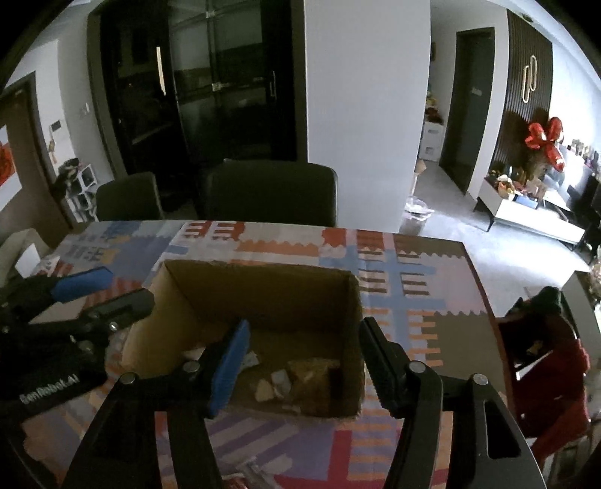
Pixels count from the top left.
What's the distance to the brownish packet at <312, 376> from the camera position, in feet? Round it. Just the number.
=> 1
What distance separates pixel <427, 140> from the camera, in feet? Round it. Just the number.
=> 9
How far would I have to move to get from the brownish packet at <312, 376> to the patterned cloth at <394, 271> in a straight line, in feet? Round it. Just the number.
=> 1
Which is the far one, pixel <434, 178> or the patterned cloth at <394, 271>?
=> pixel <434, 178>
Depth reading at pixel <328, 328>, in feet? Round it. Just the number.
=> 1
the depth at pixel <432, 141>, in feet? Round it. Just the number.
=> 9
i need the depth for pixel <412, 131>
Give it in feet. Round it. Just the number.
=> 3
